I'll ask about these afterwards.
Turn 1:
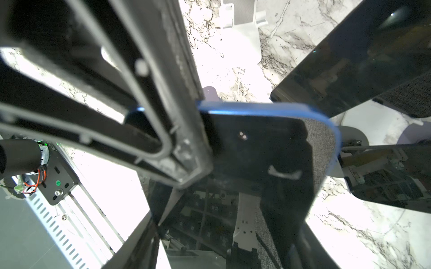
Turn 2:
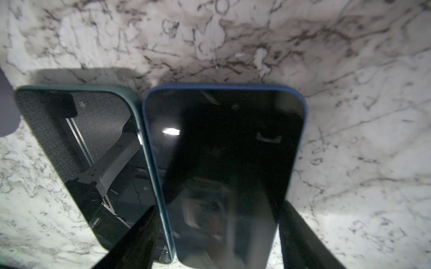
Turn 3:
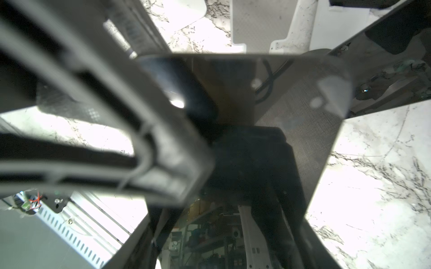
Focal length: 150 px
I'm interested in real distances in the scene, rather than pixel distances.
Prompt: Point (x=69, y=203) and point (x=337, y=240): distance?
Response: 50.8 cm

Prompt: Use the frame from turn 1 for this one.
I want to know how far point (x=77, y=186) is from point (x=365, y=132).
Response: 53.7 cm

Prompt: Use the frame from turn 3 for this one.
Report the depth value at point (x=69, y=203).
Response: 32.2 cm

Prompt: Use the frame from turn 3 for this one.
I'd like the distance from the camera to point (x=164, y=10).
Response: 26.1 cm

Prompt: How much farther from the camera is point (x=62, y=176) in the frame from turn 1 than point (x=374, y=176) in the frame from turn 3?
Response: 7.4 cm

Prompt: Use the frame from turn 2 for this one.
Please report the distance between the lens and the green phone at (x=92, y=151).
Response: 8.8 cm

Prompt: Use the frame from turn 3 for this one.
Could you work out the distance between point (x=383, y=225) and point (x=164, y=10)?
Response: 47.3 cm

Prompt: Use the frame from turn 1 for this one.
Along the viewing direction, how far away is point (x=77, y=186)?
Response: 30.4 cm

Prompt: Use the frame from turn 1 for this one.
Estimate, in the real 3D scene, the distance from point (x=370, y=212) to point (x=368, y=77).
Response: 24.2 cm

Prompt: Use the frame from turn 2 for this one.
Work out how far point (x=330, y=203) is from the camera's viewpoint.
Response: 8.9 cm

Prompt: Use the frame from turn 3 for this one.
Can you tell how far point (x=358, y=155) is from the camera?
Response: 22.6 cm

